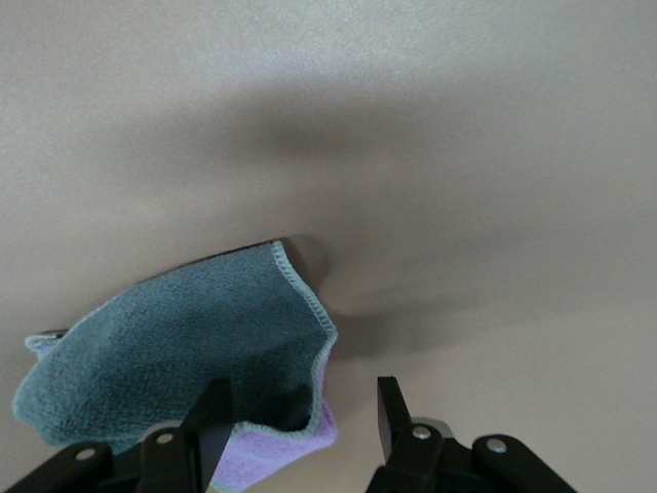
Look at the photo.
Centering the claw on the towel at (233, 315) means moving it 35 millimeters left and 25 millimeters up.
